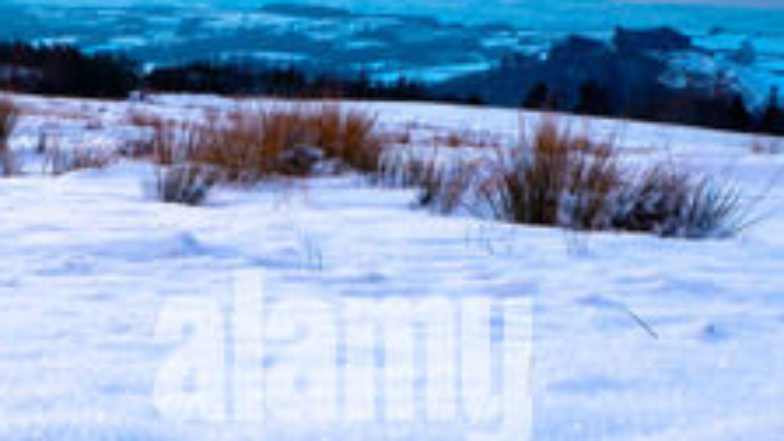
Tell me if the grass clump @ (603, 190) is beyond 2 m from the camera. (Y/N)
Y
